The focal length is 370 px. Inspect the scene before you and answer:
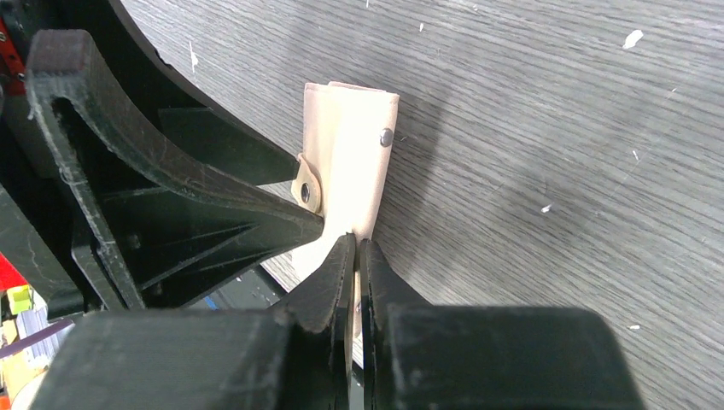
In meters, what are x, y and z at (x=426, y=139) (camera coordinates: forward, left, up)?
(0.167, -0.028, 0.030)

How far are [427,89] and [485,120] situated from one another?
31mm

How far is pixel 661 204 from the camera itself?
4.65 inches

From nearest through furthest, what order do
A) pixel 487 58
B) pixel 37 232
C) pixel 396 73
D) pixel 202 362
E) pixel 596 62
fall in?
pixel 202 362 → pixel 37 232 → pixel 596 62 → pixel 487 58 → pixel 396 73

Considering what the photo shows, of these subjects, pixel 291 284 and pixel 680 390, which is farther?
pixel 291 284

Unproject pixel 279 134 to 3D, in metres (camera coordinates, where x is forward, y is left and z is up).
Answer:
(0.228, 0.052, 0.044)

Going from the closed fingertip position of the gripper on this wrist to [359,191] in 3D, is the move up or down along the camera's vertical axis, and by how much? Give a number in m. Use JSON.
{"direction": "up", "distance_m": 0.023}

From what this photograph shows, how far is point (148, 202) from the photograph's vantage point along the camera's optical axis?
11.7 centimetres

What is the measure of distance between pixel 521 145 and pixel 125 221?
143 mm

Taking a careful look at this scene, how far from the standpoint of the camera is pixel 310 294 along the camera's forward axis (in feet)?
0.29

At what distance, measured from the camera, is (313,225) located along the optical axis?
16.6 cm

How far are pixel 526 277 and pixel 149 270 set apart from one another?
0.14 m

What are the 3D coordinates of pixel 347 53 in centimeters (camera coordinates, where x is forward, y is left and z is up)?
(18.9, 0.8, 7.9)

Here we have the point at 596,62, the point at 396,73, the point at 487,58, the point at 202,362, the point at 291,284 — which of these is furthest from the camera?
the point at 291,284

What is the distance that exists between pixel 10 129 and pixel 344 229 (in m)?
0.11

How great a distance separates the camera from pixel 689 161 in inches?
4.45

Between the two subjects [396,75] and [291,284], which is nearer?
[396,75]

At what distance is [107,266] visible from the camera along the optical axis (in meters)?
0.11

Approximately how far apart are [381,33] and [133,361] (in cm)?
17.6

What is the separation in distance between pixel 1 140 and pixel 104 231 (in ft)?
0.11

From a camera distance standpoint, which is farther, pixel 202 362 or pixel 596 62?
pixel 596 62

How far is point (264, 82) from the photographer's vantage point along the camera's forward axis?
0.23m

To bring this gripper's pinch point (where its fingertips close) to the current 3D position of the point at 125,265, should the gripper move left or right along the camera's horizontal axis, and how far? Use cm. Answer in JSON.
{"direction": "left", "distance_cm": 7.1}

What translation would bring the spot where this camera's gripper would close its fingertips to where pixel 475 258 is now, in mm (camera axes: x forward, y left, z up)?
(9, -51, -6)

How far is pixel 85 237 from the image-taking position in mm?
105

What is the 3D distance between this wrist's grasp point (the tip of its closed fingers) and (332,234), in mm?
22

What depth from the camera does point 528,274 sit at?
14.6 centimetres
